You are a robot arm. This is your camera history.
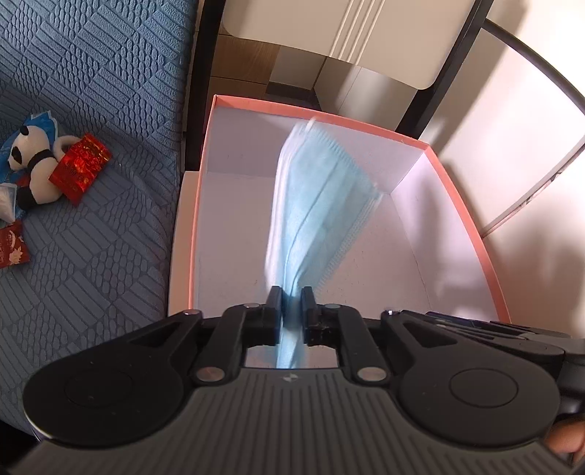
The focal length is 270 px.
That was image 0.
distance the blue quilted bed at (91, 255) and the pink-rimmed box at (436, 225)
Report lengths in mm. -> 432mm
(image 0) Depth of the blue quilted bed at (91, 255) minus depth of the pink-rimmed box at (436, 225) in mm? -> -103mm
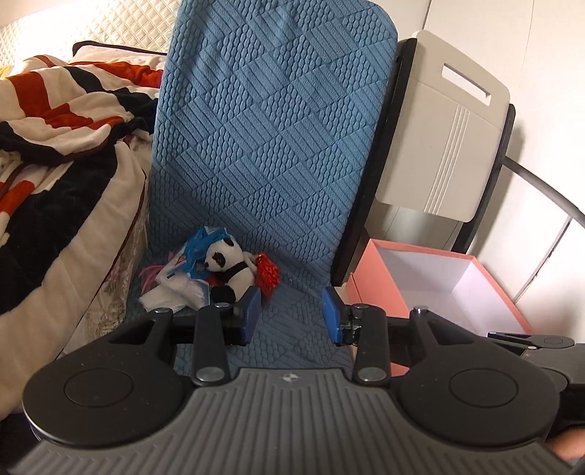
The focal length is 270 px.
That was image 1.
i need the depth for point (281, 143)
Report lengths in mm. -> 423mm
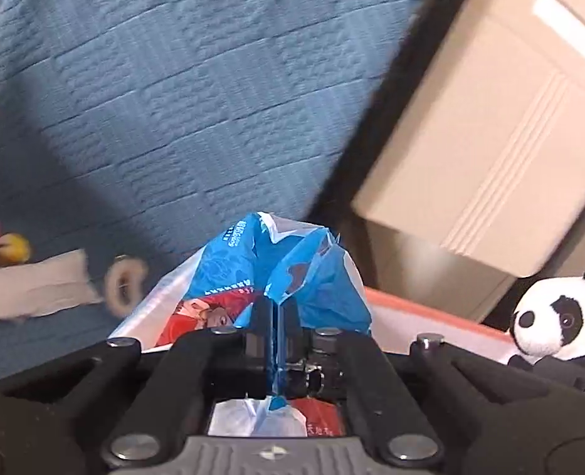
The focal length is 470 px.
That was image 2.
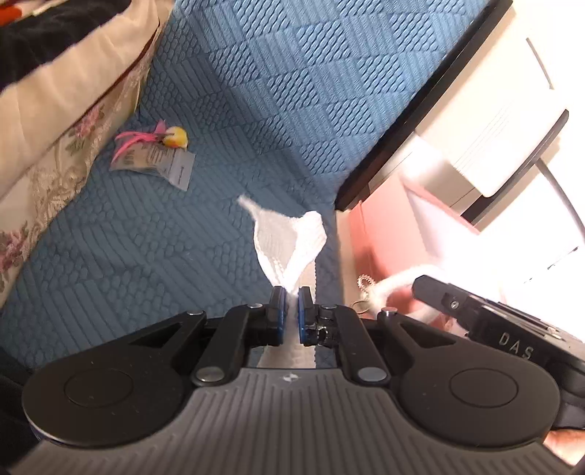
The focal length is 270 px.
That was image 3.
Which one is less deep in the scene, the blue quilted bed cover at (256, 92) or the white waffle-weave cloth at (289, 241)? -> The white waffle-weave cloth
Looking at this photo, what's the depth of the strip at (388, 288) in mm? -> 208mm
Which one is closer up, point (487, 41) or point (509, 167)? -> Point (487, 41)
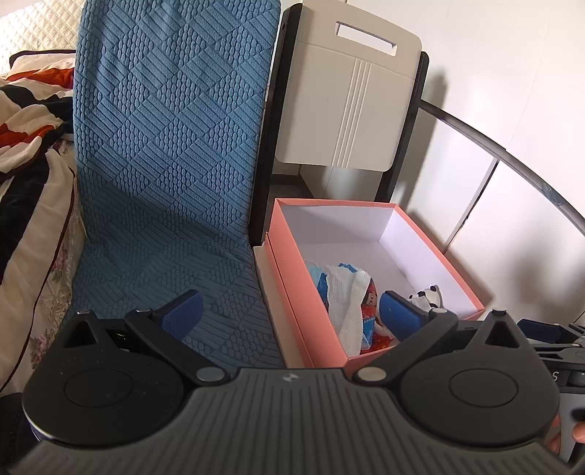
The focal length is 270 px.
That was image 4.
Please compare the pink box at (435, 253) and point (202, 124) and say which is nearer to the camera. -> Point (202, 124)
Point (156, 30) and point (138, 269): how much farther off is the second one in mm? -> 139mm
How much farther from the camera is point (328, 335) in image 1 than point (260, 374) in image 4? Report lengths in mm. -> 361mm
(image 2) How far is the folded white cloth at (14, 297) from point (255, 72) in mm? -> 310mm
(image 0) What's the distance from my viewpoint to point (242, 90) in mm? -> 761mm
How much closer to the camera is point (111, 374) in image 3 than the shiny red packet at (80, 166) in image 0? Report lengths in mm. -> 216mm
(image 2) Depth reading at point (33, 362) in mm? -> 376mm
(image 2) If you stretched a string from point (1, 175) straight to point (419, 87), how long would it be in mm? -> 431mm
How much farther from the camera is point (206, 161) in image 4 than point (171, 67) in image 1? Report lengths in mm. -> 147mm
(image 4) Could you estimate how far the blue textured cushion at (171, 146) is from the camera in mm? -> 444mm
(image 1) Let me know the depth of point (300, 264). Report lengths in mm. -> 530mm
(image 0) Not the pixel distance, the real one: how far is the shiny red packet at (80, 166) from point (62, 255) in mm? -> 119mm
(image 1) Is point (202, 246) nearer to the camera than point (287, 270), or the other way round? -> Point (202, 246)
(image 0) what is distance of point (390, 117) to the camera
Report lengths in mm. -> 657mm
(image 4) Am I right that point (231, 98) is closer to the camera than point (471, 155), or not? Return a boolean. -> True
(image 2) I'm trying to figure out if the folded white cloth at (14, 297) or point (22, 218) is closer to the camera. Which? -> The folded white cloth at (14, 297)
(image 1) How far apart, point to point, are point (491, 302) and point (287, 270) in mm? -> 456mm
